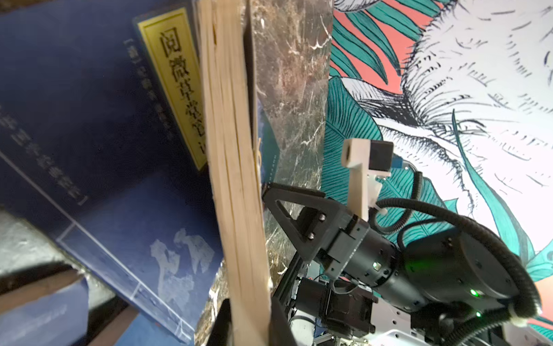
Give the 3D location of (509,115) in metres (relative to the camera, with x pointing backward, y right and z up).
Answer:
(-0.543, 0.477, 0.110)

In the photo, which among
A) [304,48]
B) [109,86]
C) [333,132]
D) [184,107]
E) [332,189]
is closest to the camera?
[109,86]

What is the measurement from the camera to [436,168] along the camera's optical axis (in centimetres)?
61.8

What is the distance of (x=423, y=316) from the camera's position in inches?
10.63

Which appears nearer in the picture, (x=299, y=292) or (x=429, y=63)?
(x=299, y=292)

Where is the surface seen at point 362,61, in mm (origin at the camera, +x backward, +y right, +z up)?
(-610, 209, 260)

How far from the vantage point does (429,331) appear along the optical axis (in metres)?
0.265

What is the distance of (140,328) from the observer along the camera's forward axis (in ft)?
0.418

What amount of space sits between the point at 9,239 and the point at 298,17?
381mm

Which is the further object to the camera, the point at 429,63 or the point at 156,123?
the point at 429,63

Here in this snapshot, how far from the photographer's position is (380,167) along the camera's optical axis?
267 millimetres

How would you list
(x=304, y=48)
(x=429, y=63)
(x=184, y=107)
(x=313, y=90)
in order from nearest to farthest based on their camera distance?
(x=184, y=107), (x=304, y=48), (x=313, y=90), (x=429, y=63)

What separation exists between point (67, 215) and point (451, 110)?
0.699 meters

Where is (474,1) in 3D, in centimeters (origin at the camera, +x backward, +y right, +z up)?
(-51.4, 38.6, 31.6)

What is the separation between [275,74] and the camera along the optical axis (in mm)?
298

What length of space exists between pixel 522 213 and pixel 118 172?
0.788 metres

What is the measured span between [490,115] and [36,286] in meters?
0.741

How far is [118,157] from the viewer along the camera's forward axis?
0.350 feet

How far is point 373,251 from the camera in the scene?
261 mm

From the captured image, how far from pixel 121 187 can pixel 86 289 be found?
0.049 m

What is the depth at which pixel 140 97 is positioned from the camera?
0.115 metres

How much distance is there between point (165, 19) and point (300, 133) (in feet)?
1.070

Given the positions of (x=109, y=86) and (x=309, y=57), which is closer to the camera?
(x=109, y=86)
